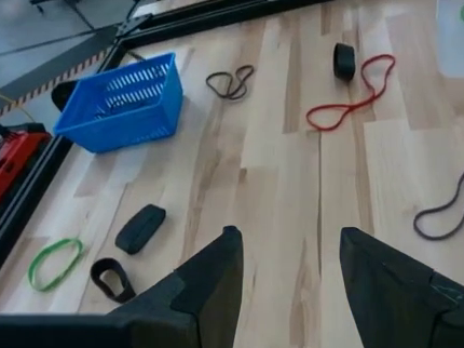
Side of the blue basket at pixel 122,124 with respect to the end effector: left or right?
left
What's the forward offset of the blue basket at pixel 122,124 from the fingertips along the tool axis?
0.322 m
